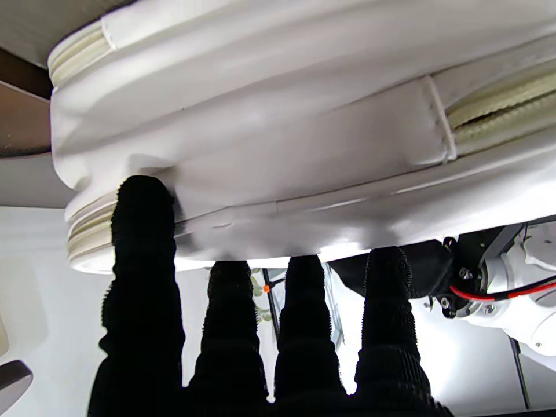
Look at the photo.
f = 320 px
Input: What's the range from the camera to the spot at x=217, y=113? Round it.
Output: 9 cm
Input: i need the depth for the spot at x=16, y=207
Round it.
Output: 43 cm
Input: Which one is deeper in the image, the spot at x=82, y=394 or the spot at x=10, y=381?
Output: The spot at x=82, y=394
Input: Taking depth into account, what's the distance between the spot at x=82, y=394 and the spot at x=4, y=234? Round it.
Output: 24 cm
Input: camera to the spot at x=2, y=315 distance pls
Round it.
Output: 38 cm
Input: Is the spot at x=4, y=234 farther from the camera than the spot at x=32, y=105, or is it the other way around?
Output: The spot at x=4, y=234
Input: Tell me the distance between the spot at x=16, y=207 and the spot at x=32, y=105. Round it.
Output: 36 cm
